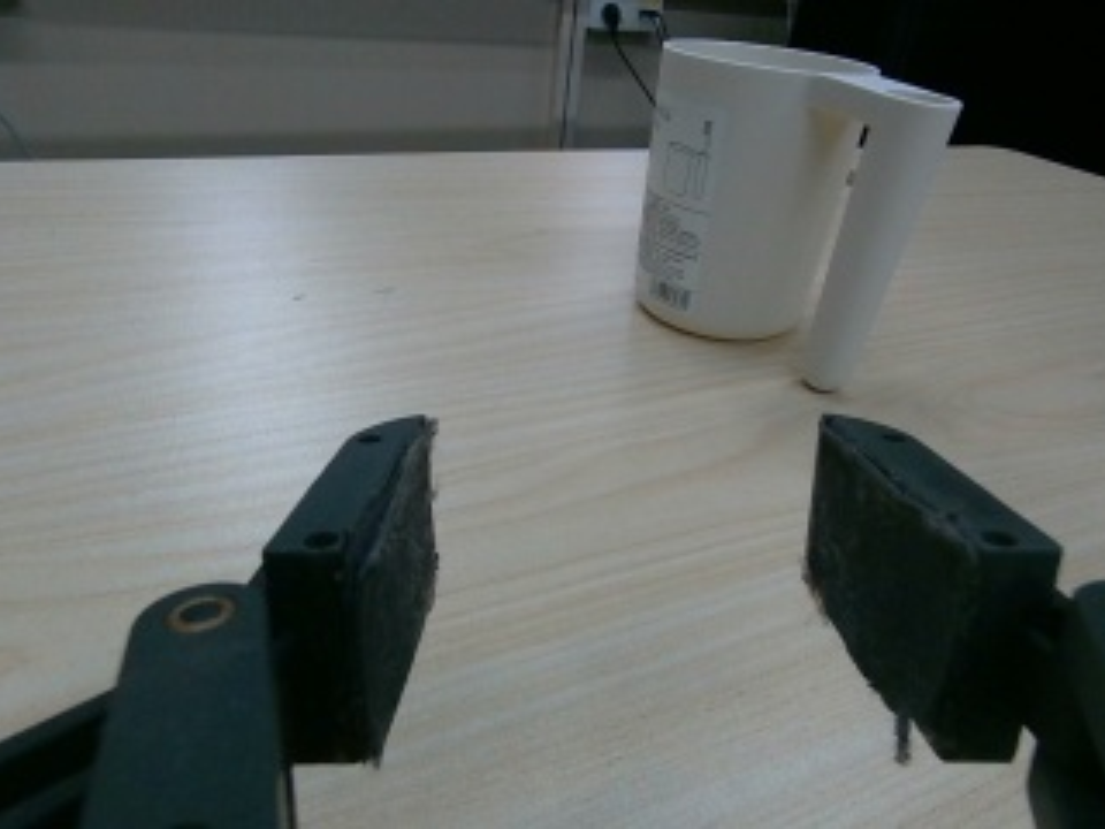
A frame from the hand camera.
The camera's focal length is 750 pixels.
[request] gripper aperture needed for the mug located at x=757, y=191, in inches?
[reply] 3.5
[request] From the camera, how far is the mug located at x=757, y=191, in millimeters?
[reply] 244
